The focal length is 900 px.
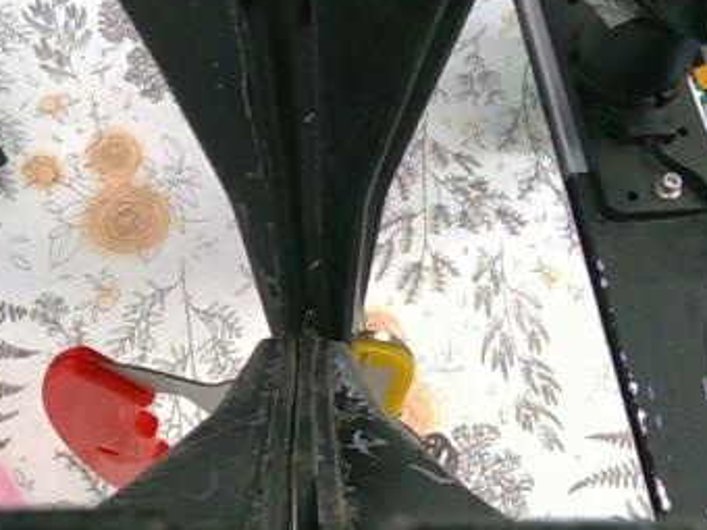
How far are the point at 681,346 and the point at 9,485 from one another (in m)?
0.324

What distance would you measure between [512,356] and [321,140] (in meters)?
0.340

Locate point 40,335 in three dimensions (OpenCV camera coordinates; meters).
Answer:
(-0.151, 0.034, 0.426)

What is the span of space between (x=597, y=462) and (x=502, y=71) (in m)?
0.233

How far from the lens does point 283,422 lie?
0.338ft

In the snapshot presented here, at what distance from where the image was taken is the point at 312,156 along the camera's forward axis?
12.1 cm

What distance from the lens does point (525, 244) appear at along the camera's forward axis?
472 millimetres

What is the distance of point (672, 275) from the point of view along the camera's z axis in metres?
0.467

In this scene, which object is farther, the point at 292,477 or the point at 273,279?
the point at 273,279

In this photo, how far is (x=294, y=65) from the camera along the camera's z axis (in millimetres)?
113

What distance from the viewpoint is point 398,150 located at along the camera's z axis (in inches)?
4.98

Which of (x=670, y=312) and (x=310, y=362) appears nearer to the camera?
(x=310, y=362)

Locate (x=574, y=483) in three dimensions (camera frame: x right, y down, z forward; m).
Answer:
(0.101, 0.100, 0.414)

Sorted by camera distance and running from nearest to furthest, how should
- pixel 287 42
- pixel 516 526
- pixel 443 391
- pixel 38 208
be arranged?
pixel 516 526, pixel 287 42, pixel 443 391, pixel 38 208

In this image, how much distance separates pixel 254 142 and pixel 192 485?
51mm

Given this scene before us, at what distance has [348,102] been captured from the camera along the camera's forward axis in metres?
0.110

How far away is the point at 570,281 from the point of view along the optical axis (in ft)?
1.521

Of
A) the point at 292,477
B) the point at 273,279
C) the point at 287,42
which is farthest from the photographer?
the point at 273,279

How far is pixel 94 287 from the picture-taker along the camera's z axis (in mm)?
440

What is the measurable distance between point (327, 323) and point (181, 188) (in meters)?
0.343

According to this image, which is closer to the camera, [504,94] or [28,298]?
[28,298]

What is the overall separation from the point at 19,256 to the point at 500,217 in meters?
0.249

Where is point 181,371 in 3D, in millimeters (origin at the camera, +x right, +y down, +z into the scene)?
(-82, 50, 423)
